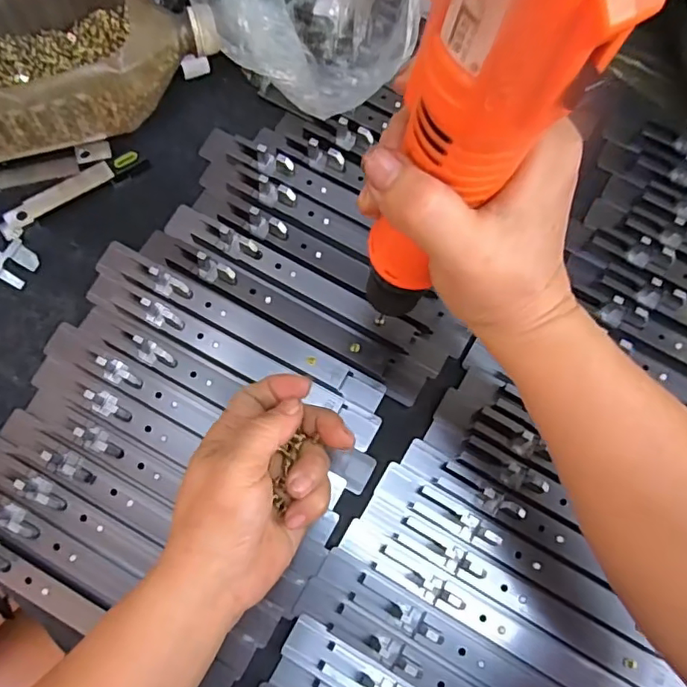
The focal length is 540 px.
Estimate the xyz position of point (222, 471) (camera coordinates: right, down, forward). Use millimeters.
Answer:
(-57, 60, 244)

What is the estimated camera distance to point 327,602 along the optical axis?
0.305m

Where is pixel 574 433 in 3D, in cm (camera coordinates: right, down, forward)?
(9.5, 3.8, 23.2)

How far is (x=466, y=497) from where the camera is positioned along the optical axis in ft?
1.093

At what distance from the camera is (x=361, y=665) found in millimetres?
289

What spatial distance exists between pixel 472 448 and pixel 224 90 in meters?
0.335

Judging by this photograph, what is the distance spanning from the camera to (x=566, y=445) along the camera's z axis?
0.776 feet

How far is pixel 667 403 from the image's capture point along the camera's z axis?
0.742ft

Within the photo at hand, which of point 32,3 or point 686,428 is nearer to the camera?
point 686,428

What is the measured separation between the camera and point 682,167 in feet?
1.427

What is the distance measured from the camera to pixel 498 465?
1.126 ft

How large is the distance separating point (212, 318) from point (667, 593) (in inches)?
11.08

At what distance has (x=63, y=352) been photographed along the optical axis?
34.9 centimetres

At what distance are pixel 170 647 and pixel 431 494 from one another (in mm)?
178

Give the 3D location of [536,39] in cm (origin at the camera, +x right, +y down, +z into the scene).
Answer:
(4.3, -6.8, 13.7)

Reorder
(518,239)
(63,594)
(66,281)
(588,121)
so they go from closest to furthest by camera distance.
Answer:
(518,239) → (63,594) → (66,281) → (588,121)

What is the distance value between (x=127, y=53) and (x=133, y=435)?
25.1 centimetres

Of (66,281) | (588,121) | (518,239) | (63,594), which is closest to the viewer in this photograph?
(518,239)

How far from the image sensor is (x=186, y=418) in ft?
1.080

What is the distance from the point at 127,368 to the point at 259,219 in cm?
13.8

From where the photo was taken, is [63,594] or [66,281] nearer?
[63,594]

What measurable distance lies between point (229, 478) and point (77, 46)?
0.372m

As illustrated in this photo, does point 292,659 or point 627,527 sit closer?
point 627,527
